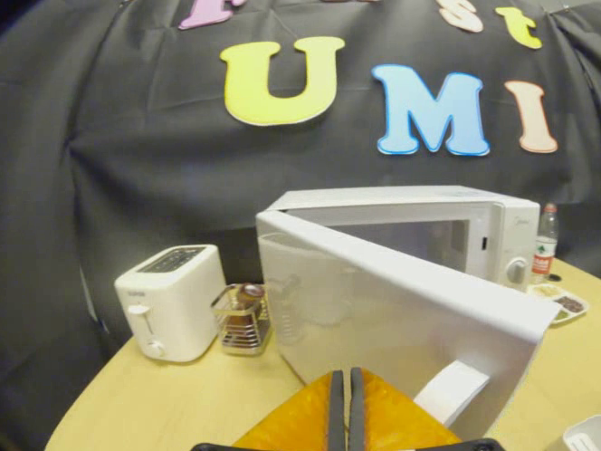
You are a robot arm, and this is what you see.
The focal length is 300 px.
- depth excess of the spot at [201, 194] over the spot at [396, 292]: 22.4 in
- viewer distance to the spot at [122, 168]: 27.1 in
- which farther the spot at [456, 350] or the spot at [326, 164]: the spot at [326, 164]
